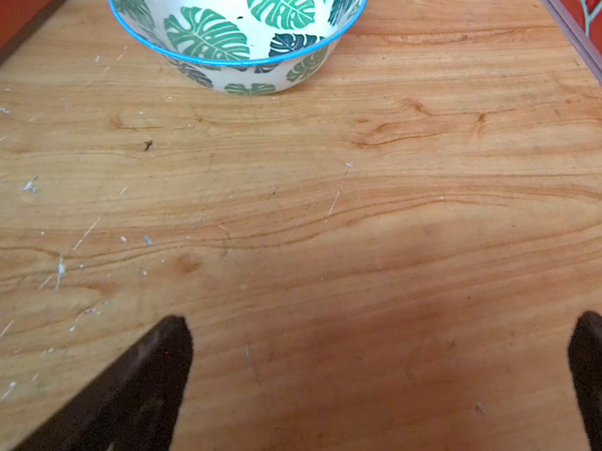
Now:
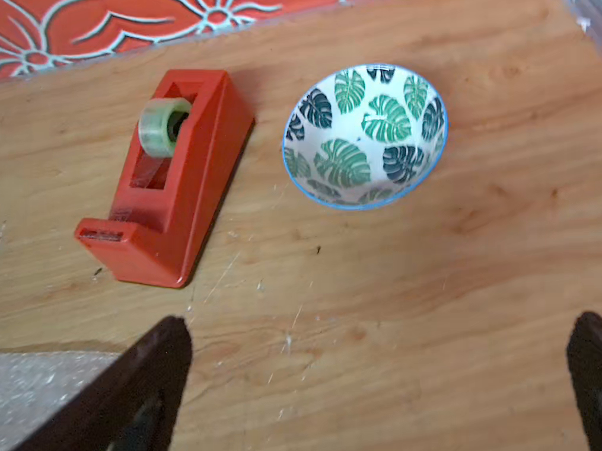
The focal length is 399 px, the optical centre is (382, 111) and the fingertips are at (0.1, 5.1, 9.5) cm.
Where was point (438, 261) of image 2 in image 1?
[327, 177]
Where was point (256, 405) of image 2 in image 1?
out of view
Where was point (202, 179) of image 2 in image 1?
out of view
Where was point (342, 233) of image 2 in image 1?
[191, 128]
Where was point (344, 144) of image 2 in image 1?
[218, 19]
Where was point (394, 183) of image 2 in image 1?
[281, 63]
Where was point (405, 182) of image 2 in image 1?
[297, 68]
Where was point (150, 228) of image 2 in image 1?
out of view
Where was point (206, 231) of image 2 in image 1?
out of view
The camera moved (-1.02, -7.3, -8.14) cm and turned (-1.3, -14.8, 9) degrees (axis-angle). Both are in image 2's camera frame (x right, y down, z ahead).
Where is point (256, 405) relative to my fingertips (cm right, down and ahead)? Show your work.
Same point in image 1: out of view, so can't triangulate
Depth: about 24.7 cm
Right of the camera: about -7.8 cm
Down from the camera: about 17.0 cm
Offset = (right, down, depth) - fingertips = (-7.8, 17.0, 24.7) - (0.1, 5.1, 9.5) = (-7.9, 11.9, 15.2) cm
Would the fingertips close on that exact spot? no
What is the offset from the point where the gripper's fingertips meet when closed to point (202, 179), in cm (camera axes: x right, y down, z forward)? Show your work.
Same point in image 1: out of view, so can't triangulate
Depth: about 31.5 cm
Right of the camera: about -14.2 cm
Down from the camera: about 5.0 cm
Offset = (right, down, depth) - fingertips = (-14.2, 5.0, 31.5) - (0.1, 5.1, 9.5) = (-14.3, -0.1, 22.0) cm
Would the fingertips close on that exact spot? no
